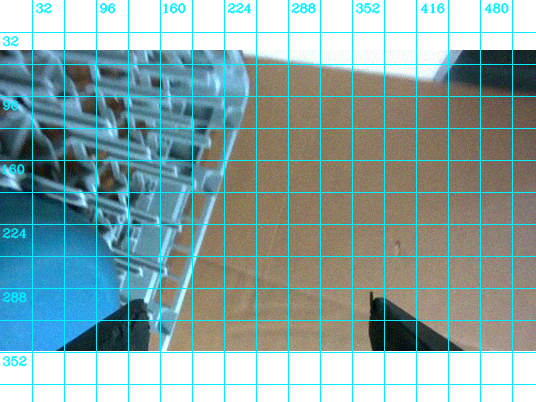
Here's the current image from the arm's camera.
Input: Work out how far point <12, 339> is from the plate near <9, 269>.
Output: 0.042 m
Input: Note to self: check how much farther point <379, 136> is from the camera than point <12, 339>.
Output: 0.399 m
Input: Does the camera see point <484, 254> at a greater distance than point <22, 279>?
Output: yes
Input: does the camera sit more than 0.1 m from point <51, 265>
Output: yes
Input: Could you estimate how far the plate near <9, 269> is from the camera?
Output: 0.172 m
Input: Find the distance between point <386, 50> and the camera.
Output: 0.526 m
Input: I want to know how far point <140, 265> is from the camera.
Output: 0.370 m
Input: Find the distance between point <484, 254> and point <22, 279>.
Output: 0.581 m
